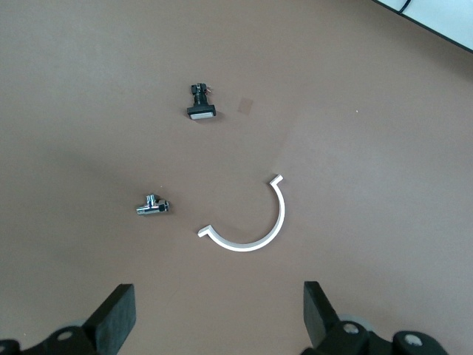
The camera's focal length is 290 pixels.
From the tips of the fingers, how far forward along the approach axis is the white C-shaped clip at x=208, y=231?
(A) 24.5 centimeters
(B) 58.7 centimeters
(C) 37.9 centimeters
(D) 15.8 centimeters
C

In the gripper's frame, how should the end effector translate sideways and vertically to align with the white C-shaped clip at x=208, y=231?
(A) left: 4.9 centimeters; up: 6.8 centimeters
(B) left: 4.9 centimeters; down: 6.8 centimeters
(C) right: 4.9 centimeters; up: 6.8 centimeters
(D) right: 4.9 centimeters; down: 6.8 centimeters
B

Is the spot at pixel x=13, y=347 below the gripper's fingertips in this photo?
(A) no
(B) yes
B

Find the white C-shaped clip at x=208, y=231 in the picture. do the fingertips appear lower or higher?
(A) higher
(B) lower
B

